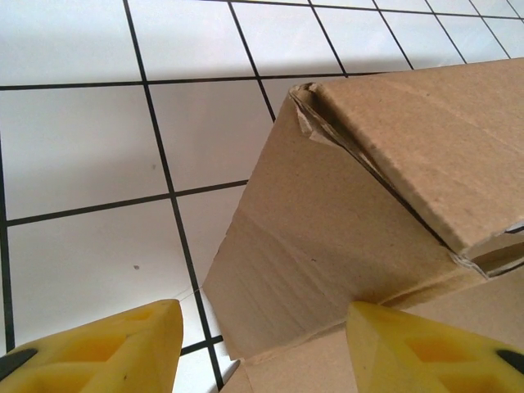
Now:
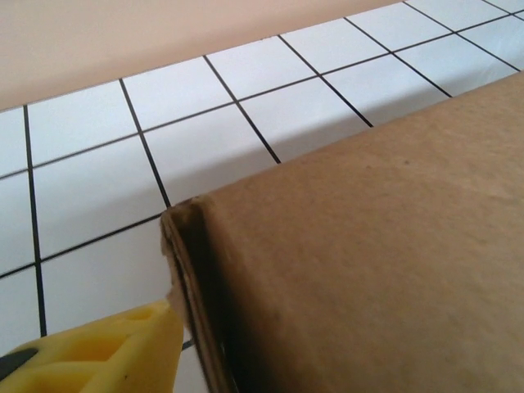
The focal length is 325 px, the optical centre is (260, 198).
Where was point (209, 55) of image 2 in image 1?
out of view
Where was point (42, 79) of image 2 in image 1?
out of view
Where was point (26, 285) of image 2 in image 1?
out of view
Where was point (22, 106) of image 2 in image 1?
out of view
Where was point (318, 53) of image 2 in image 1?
out of view
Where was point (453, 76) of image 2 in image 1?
[419, 51]
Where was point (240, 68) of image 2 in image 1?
out of view
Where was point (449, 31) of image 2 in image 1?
[430, 11]
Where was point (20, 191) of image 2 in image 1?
out of view
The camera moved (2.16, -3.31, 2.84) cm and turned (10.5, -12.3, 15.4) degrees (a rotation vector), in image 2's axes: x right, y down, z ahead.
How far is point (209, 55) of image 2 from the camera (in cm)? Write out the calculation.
In image 1: out of view, so can't triangulate
Depth ≈ 38.4 cm
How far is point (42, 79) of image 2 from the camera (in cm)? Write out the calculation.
In image 1: out of view, so can't triangulate
Depth ≈ 33.5 cm
